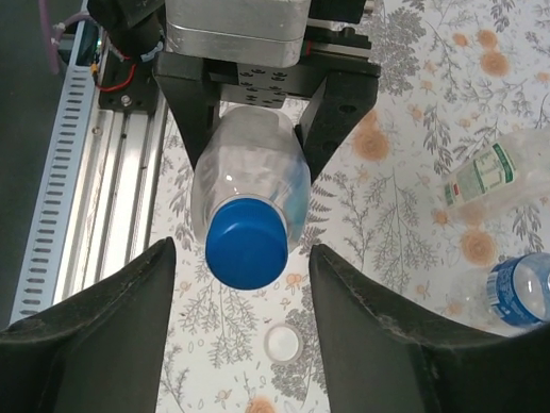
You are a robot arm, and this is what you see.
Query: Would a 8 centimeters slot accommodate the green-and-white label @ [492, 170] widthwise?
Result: Yep.
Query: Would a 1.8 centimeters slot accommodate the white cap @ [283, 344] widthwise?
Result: Nope.
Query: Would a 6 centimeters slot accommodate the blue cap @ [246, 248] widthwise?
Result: Yep.
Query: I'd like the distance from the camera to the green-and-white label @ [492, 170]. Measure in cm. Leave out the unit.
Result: 40.6
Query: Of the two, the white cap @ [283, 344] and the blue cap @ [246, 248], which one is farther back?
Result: white cap
